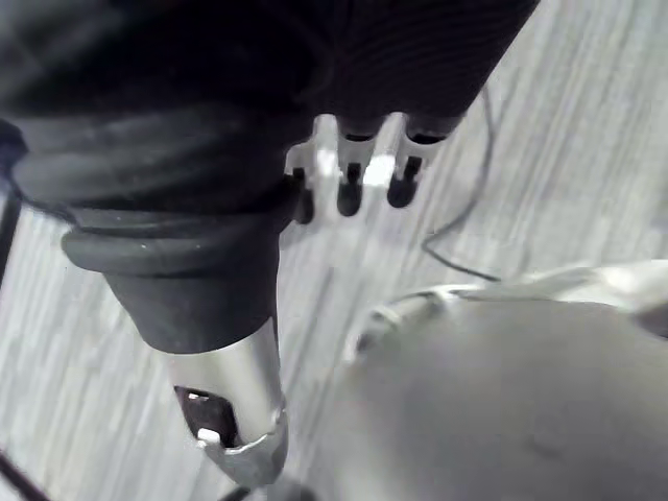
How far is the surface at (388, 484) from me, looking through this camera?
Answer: Approx. 17 cm.
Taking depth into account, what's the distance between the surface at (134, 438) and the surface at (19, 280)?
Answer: Approx. 66 cm.
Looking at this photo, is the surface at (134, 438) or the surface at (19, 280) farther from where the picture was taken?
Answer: The surface at (19, 280).
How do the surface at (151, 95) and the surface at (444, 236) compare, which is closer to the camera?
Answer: The surface at (151, 95).
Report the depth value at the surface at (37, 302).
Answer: Approx. 92 cm.
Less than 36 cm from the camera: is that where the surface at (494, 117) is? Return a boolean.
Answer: False
